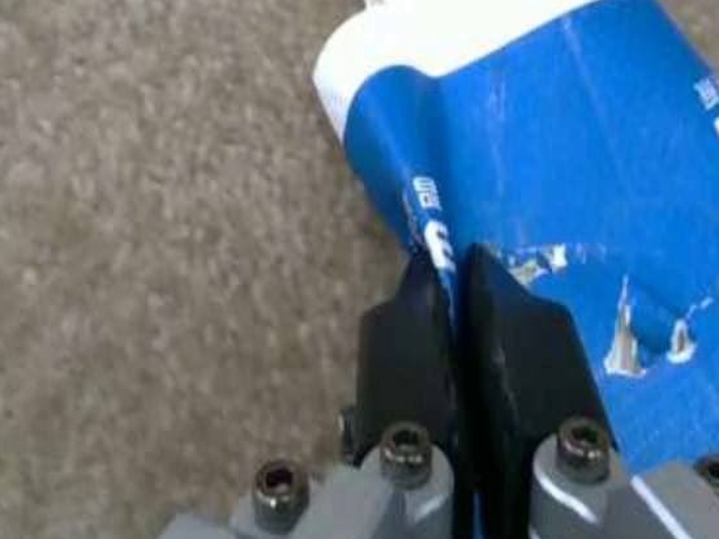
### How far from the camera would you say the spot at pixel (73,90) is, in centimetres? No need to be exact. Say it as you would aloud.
Fifteen centimetres.

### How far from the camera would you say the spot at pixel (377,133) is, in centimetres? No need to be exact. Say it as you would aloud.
Fourteen centimetres.

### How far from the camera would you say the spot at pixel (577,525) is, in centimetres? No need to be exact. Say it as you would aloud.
Eight centimetres.

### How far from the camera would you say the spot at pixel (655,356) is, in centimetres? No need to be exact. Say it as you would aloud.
Thirteen centimetres.

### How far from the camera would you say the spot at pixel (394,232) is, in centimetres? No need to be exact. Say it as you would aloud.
Fourteen centimetres.

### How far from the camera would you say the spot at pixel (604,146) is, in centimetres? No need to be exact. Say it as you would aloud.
Fourteen centimetres.

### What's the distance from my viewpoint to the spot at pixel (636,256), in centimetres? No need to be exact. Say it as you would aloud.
Fourteen centimetres.

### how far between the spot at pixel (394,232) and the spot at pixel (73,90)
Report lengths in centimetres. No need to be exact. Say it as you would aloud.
Eight centimetres.

